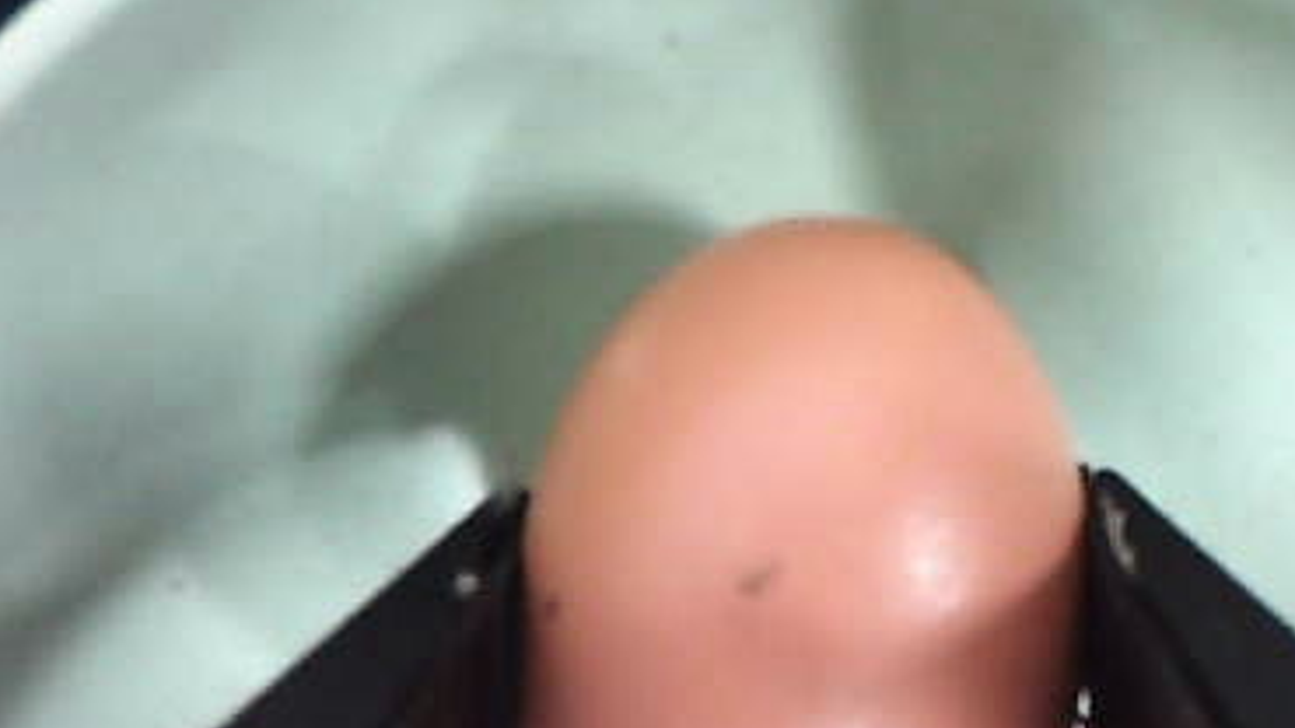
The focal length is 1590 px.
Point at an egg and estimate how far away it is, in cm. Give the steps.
Location: (806, 530)
Edge pixels: (530, 607), (1076, 607)
Size in the image = 1076 - 530 = 546 px
Real size ≈ 3.7 cm
Depth = focal length · real size / size in the image = 1590 · 3.7 / 546 = 10.8 cm
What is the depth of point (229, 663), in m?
0.129
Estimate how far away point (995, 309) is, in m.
0.118
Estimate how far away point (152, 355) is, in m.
0.115
